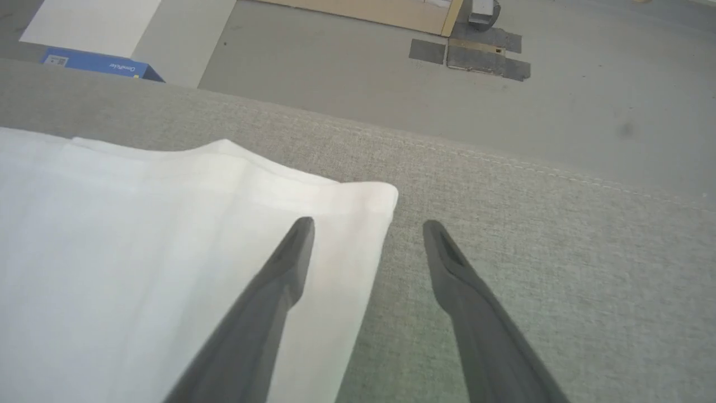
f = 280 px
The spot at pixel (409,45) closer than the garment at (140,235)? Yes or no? No.
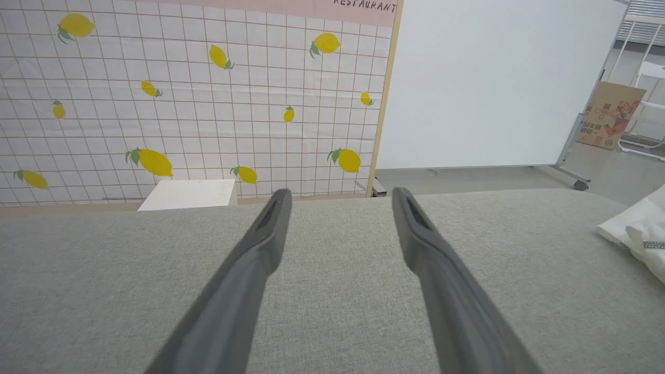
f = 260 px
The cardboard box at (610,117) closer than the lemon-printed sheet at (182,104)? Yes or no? No.
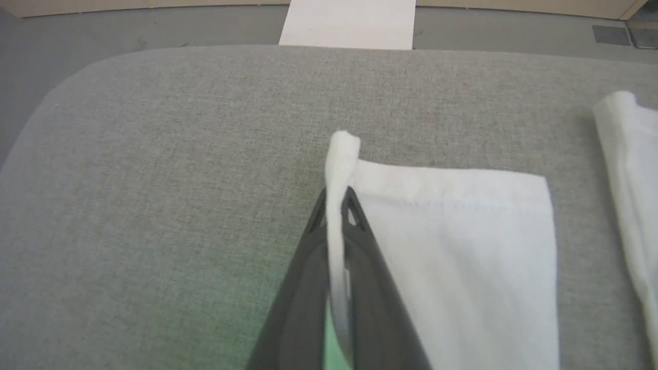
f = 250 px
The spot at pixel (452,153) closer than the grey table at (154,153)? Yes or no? Yes.
